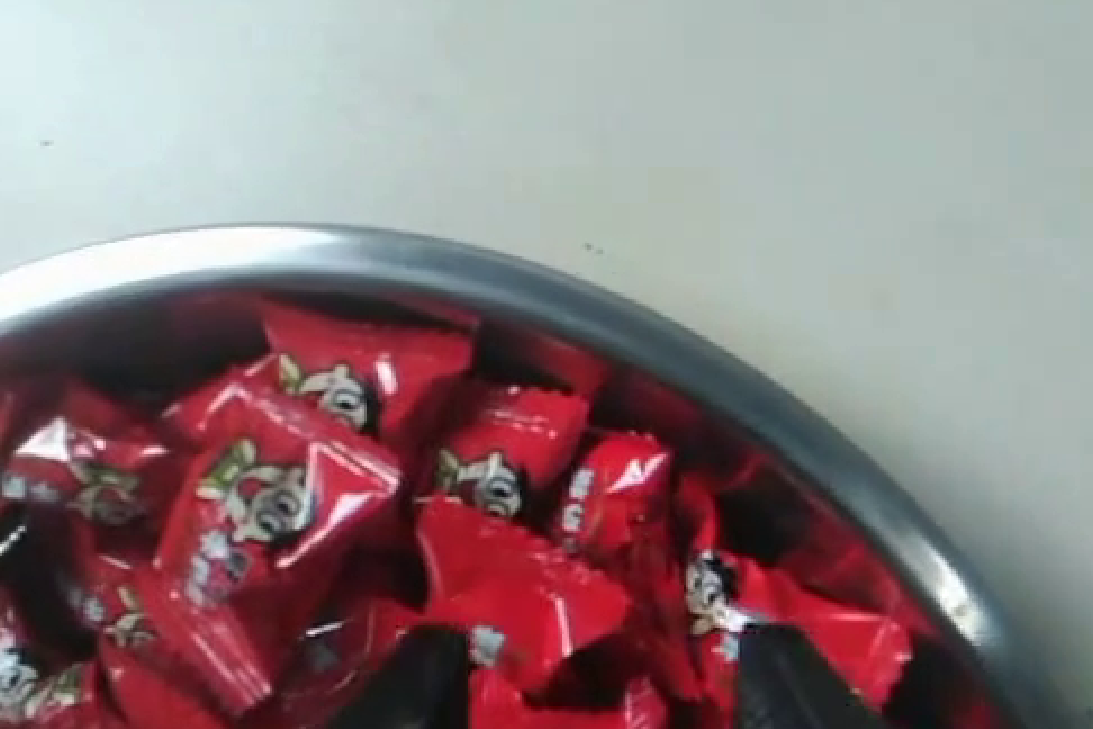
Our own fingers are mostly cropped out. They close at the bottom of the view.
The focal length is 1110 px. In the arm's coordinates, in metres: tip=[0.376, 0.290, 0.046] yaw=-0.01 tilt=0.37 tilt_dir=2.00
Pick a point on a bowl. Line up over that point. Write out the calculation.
Bowl: at (88, 309)
Spot straight below the gripper: (645, 618)
Gap right in the image ≈ -0.076 m
Gap up in the image ≈ 0.043 m
Image right, in the arm's axes = (cos(yaw), sin(yaw)) = (cos(-0.01), sin(-0.01)) = (1.000, -0.010)
Image up, in the arm's axes = (-sin(yaw), cos(yaw)) = (0.010, 1.000)
Move = gap right · image right + gap up · image up = -0.076 · (1.000, -0.010) + 0.043 · (0.010, 1.000) = (-0.076, 0.044) m
New position = tip + move = (0.376, 0.290) + (-0.076, 0.044) = (0.300, 0.334) m
Length of the move = √((-0.076)² + 0.044²) = 0.088 m
Lined up before the move (within 0.02 m)? 0.088 ≥ 0.02, so no
